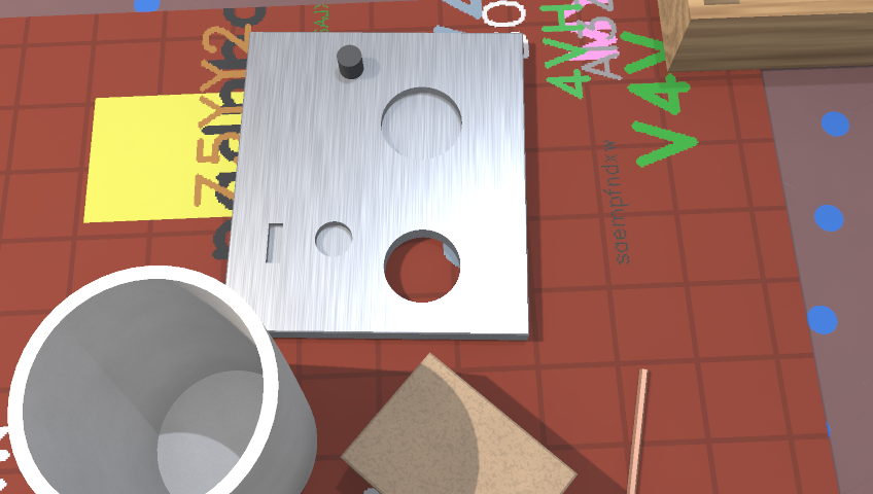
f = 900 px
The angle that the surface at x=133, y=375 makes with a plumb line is 3 deg.
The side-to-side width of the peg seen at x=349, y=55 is 1.1 centimetres.
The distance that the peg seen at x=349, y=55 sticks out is 1.1 centimetres.
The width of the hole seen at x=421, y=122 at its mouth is 3.4 centimetres.
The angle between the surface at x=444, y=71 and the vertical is 90 deg.
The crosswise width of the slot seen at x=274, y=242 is 0.6 centimetres.
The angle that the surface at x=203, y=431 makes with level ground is 0 deg.
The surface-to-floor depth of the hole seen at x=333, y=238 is 0.4 centimetres.
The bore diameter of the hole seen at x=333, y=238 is 1.5 centimetres.
